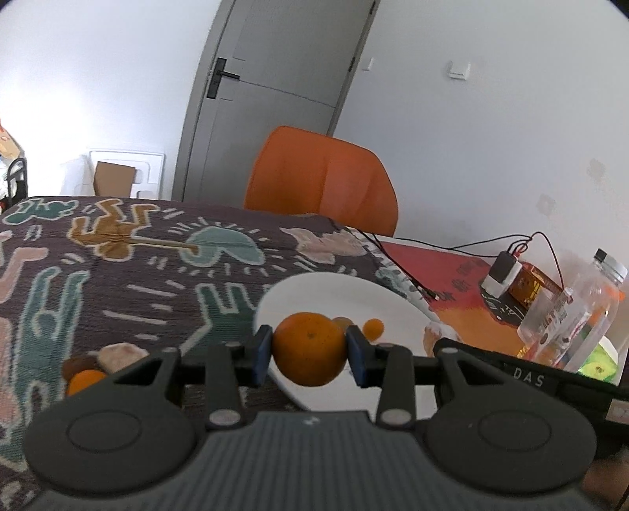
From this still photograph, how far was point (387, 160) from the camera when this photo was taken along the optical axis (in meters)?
1.284

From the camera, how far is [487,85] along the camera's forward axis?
0.770 m

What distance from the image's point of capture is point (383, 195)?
2.826 ft

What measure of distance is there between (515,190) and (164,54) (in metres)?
1.689

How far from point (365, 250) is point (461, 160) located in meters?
0.709

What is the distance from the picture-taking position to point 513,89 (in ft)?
2.230

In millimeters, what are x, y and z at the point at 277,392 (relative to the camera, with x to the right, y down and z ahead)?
(-27, 105, 219)

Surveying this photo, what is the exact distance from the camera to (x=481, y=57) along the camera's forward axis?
0.764m

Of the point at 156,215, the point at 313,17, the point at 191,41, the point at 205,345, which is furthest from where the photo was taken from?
the point at 313,17

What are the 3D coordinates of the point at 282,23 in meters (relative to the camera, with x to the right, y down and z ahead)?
(-0.160, -1.323, 1.214)

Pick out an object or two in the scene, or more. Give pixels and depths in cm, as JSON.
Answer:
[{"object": "orange chair", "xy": [322, 181], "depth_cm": 83.4}, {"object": "grey door", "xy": [271, 94], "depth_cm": 145.0}, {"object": "white ceramic plate", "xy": [338, 295], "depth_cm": 32.7}, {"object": "round orange fruit", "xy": [309, 349], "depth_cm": 12.1}, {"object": "patterned woven cloth", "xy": [118, 267], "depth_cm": 27.4}]

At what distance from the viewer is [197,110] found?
4.399 feet

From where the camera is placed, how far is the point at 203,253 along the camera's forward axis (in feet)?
1.167

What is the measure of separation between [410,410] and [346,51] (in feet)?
6.264

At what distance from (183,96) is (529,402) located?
1.697 meters

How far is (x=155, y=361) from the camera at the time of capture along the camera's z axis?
8.4 cm

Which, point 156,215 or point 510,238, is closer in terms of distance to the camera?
point 156,215

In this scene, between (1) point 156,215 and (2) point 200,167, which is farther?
(2) point 200,167
